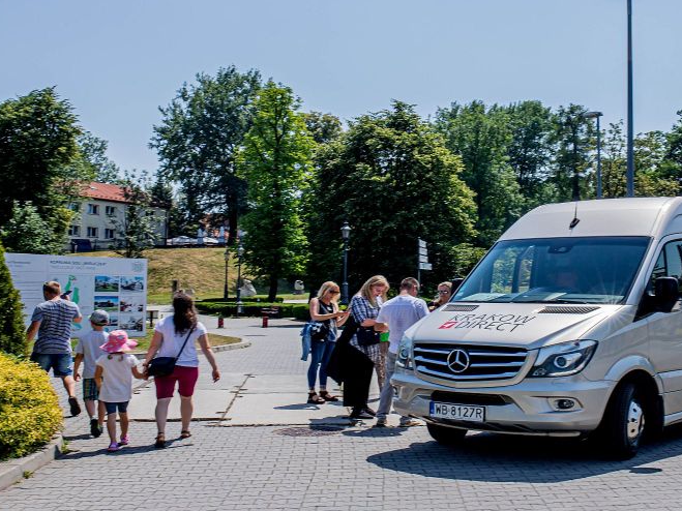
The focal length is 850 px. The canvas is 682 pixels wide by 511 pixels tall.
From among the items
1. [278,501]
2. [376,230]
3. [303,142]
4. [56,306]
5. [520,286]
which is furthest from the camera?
[303,142]

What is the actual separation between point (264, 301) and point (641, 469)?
4726 centimetres

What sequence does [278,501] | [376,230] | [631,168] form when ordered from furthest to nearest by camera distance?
1. [376,230]
2. [631,168]
3. [278,501]

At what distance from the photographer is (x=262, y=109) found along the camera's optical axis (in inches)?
2283

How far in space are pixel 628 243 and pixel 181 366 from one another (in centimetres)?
490

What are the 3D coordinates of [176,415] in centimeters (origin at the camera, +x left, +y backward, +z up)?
(214, -1124, -208)

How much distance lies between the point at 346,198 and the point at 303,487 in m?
41.6

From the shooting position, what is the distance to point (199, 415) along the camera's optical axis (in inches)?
444

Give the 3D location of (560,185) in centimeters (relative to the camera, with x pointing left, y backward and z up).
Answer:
(-1750, -6721, 558)

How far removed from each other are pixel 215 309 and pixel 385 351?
38712mm

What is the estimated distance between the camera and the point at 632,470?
7501 millimetres

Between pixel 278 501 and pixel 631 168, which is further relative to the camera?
pixel 631 168

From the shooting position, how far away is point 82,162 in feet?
267

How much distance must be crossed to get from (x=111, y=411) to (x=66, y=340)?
8.93 feet

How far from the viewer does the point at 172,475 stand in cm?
772

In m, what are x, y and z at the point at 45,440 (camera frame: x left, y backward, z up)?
(2.88, -8.49, -1.80)

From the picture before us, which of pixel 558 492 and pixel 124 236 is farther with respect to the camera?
pixel 124 236

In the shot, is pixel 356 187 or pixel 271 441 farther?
pixel 356 187

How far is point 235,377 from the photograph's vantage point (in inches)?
635

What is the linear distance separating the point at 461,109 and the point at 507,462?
6621 cm

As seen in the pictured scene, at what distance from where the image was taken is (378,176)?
4708 cm

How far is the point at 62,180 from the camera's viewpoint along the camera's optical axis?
61014 millimetres

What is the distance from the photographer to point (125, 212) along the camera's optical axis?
71.1 meters
